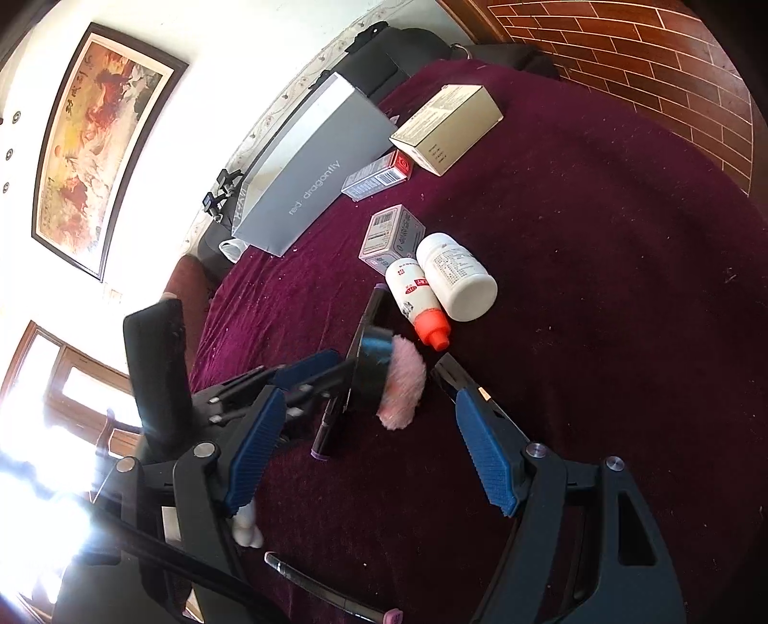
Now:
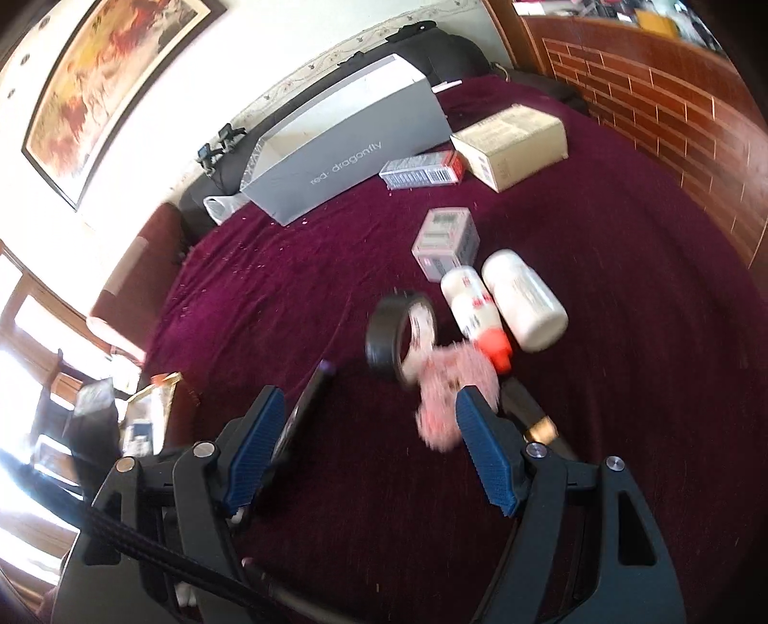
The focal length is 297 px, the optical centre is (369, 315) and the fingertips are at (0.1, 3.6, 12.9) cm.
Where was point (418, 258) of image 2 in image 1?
[366, 261]
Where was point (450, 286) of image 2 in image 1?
[390, 279]
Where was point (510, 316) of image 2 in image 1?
[439, 293]
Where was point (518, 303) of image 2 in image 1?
[440, 280]
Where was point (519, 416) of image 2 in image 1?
[453, 385]
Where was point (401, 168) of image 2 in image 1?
[356, 180]
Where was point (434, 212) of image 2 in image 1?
[375, 215]
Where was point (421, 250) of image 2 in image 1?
[365, 254]
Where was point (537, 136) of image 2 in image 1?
[461, 111]
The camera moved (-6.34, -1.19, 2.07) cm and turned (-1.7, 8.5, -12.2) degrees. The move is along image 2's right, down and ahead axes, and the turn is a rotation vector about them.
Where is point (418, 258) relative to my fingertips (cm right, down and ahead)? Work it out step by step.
Match in image 1: (366, 261)
Lens distortion: small
With the camera's turn undone = (366, 261) rotated by (1.7, -8.5, 12.2) degrees = (334, 247)
Disparity in x = 334 - 418 = -84 px
Pixels from centre = 334 - 369 = -35 px
Depth = (focal length * move right - pixels from centre * move ahead) / disparity = (297 * (-6.34) - (-35) * 2.07) / (-84) = (-1882.98 - (-72.45)) / (-84) = -1810.53 / (-84) = 21.6 cm
Right of the camera ≈ 3.7 cm
Down from the camera ≈ -4.2 cm
From the fingertips = (right, down, depth) - fingertips = (3.7, -4.2, 21.6) - (0.1, 3.6, 12.9) = (3.6, -7.8, 8.7) cm
Between the fingers? no
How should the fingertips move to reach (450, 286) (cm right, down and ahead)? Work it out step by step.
Match in image 1: (390, 279)
Lens distortion: small
With the camera's turn undone = (390, 279) rotated by (1.7, -8.5, 12.2) degrees = (354, 271)
Disparity in x = 354 - 450 = -96 px
Pixels from centre = 354 - 369 = -15 px
Depth = (focal length * move right - pixels from centre * move ahead) / disparity = (297 * (-6.34) - (-15) * 2.07) / (-96) = (-1882.98 - (-31.05)) / (-96) = -1851.93 / (-96) = 19.3 cm
Right of the camera ≈ 5.5 cm
Down from the camera ≈ -2.0 cm
From the fingertips = (right, down, depth) - fingertips = (5.5, -2.0, 19.3) - (0.1, 3.6, 12.9) = (5.4, -5.6, 6.4) cm
Between the fingers? no
